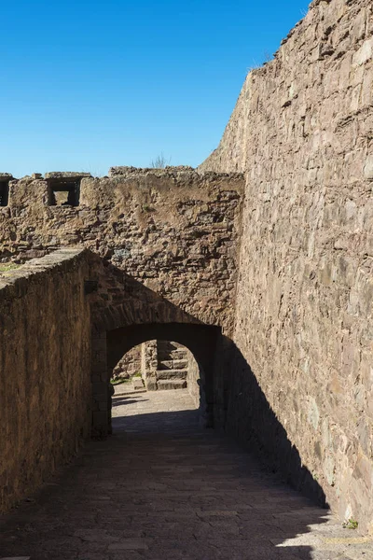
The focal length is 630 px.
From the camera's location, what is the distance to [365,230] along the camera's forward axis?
430 cm

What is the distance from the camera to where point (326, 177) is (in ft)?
17.3

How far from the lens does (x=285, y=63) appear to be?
22.5 feet

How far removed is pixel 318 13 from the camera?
5551mm

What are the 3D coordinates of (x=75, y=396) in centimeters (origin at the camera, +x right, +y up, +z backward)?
(-143, -149, -808)

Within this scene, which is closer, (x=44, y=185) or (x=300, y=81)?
(x=300, y=81)

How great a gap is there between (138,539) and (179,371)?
41.8 ft

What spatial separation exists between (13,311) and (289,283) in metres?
2.98

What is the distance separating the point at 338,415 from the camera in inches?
188

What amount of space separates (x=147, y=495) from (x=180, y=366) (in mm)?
11232

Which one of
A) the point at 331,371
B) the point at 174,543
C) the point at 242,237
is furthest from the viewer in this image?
the point at 242,237

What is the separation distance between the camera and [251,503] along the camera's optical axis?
4.95 m

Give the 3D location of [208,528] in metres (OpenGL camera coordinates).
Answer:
(0.14, -1.60, -4.05)

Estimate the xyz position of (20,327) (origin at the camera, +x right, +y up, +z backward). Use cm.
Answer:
(-129, -36, -487)

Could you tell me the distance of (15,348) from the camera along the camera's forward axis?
4723 millimetres

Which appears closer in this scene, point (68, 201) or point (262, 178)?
point (262, 178)

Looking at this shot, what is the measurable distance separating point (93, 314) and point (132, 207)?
176 centimetres

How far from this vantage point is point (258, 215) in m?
8.41

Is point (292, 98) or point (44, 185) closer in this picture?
point (292, 98)

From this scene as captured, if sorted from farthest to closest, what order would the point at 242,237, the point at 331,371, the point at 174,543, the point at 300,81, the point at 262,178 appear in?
the point at 242,237, the point at 262,178, the point at 300,81, the point at 331,371, the point at 174,543

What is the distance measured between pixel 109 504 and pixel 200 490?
1.04 m

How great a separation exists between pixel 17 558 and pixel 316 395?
2.94 meters

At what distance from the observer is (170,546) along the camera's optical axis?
3631 mm
